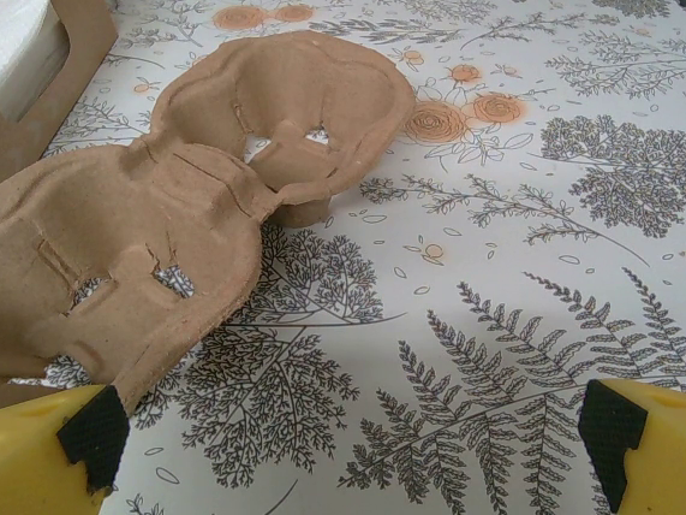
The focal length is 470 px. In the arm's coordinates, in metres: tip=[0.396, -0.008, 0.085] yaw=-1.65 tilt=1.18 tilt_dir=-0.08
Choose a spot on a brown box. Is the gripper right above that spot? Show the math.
Brown box: pixel (0, 147)
Spot straight below the gripper: (356, 493)
Gap right in the image ~ -0.163 m
Gap up in the image ~ 0.140 m
Image right, in the arm's axes = (cos(yaw), sin(yaw)) = (cos(-1.65), sin(-1.65)) = (-0.079, -0.997)
Image up, in the arm's axes = (-sin(yaw), cos(yaw)) = (0.997, -0.079)
Move = gap right * image right + gap up * image up = -0.163 * (-0.079, -0.997) + 0.140 * (0.997, -0.079) = (0.152, 0.151) m
New position = tip + move = (0.396, -0.008) + (0.152, 0.151) = (0.548, 0.143) m
Length of the move = sqrt(0.152**2 + 0.151**2) = 0.214 m
Lined up (within 0.02 m)? 0.214 >= 0.02, so no
